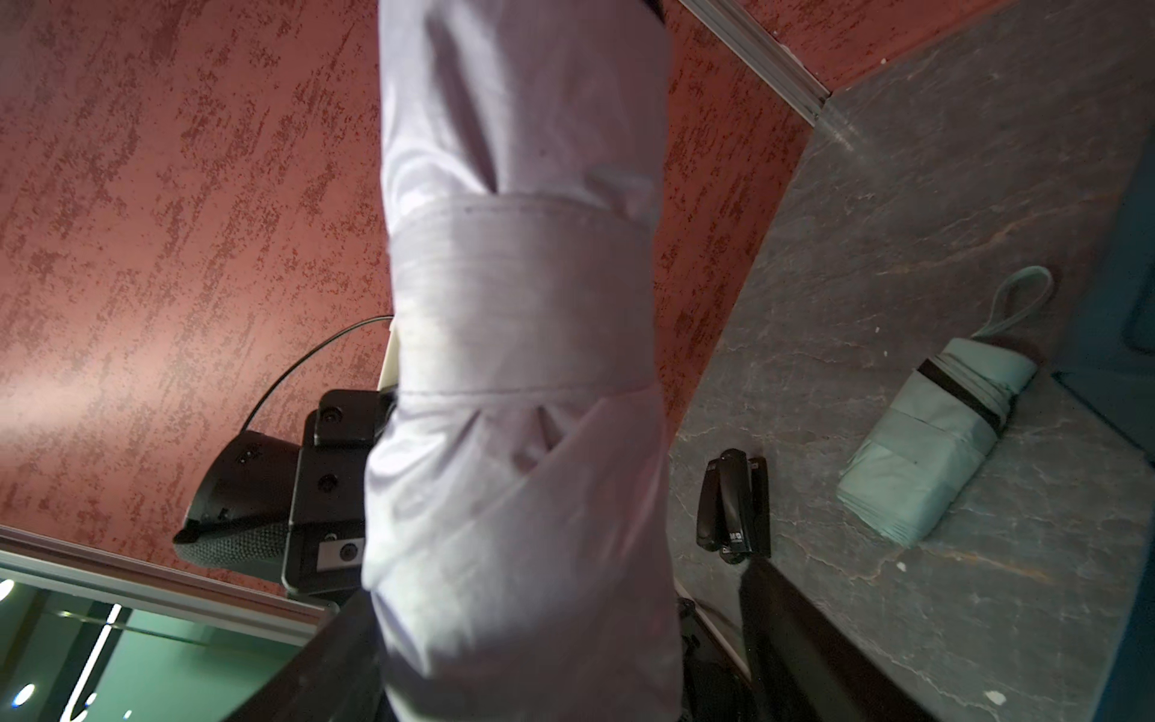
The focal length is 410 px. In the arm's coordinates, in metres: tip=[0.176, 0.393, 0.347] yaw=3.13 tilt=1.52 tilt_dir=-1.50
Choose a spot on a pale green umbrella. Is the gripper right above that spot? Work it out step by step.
Pale green umbrella: pixel (932, 451)
Where the gripper would land: below the picture
Offset right in the picture ≈ 0.028 m
Offset up in the picture ≈ 0.167 m
Picture right, in the arm's axes = (cos(yaw), sin(yaw)) = (cos(3.13), sin(3.13)) = (-1.000, 0.012)
Picture up, in the arm's axes = (-sin(yaw), cos(yaw)) = (-0.012, -1.000)
Move = offset right × picture right + offset up × picture up = 0.028 × (-1.000, 0.012) + 0.167 × (-0.012, -1.000) = (-0.030, -0.167) m
Goal = tip + move = (0.176, 0.393) + (-0.030, -0.167) = (0.146, 0.226) m
Length of the move = √((-0.030)² + (-0.167)²) = 0.170 m
Lined up (within 0.02 m)? 0.170 ≥ 0.02, so no
